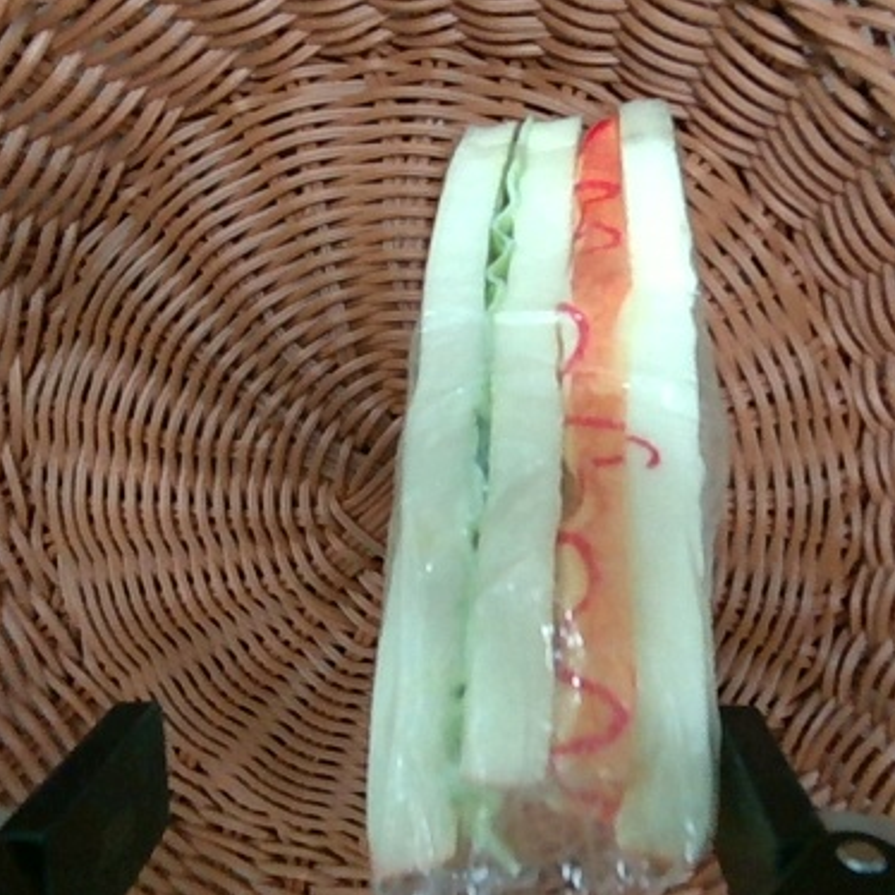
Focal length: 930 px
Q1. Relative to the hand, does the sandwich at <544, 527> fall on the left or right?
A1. right

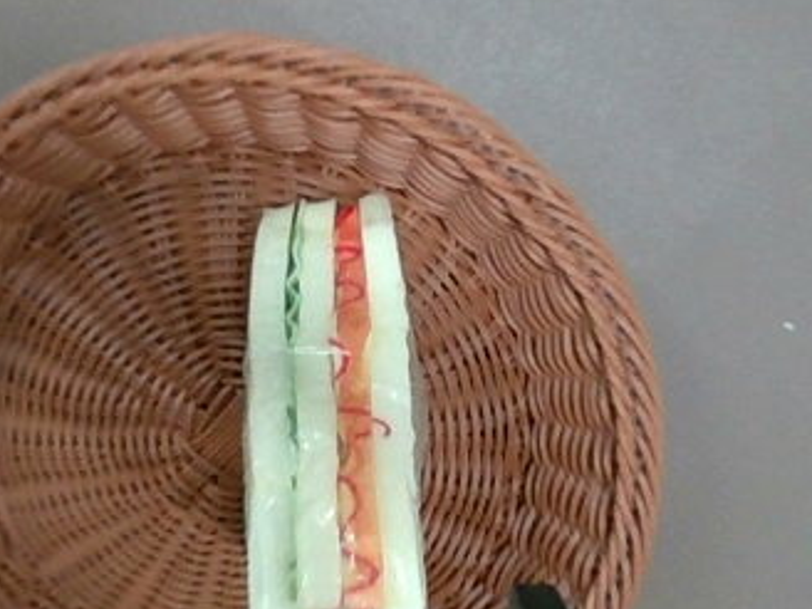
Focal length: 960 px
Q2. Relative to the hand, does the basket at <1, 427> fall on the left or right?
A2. left

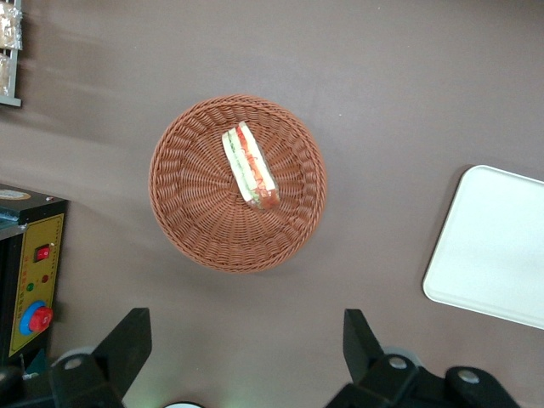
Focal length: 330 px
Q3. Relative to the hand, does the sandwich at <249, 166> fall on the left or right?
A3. left

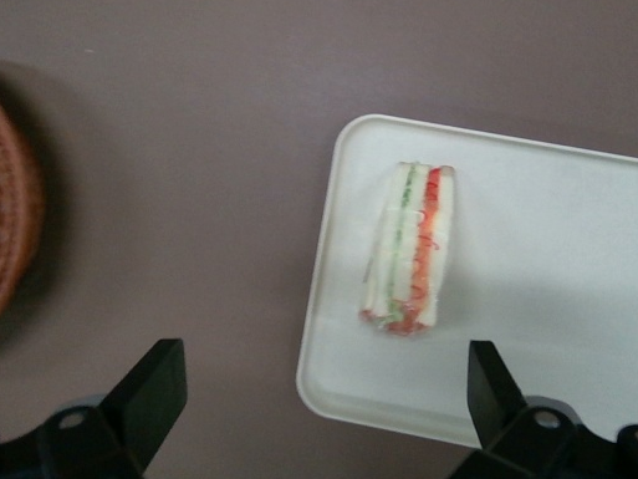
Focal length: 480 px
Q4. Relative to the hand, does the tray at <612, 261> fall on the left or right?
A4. right

